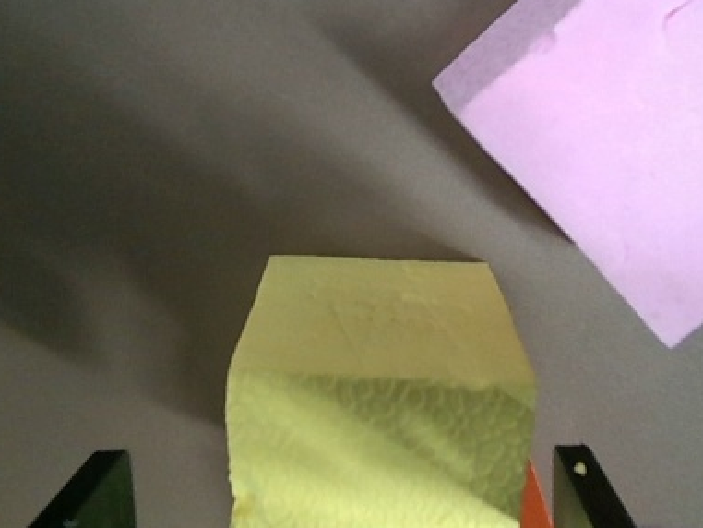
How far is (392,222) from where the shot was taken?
18.9cm

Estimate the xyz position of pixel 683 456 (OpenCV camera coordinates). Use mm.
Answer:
(99, 57, 212)

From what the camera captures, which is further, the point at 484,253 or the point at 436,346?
the point at 484,253

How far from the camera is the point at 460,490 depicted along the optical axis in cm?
14.5

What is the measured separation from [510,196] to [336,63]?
57 mm

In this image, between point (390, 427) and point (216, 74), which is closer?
point (390, 427)

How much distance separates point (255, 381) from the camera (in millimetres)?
139

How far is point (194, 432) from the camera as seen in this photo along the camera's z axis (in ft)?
0.699

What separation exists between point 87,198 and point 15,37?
0.043 m

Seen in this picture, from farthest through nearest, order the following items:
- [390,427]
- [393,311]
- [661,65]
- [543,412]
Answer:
[543,412], [393,311], [390,427], [661,65]

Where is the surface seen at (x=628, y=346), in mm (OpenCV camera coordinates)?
(78, 23, 200)

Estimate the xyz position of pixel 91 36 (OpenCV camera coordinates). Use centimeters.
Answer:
(-6.4, -5.6, 17.5)

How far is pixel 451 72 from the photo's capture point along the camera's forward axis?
163 millimetres

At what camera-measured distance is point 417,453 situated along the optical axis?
14.3 cm

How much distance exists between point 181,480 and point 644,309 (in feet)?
0.478

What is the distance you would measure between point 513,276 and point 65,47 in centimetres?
13.0

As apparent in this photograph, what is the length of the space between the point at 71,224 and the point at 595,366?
14.9 centimetres

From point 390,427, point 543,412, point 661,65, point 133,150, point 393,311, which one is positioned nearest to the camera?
point 661,65

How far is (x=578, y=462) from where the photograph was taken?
0.142 metres

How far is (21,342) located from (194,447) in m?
0.057

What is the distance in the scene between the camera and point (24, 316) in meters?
0.202

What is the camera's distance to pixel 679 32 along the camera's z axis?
0.379ft

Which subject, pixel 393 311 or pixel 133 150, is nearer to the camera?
pixel 393 311
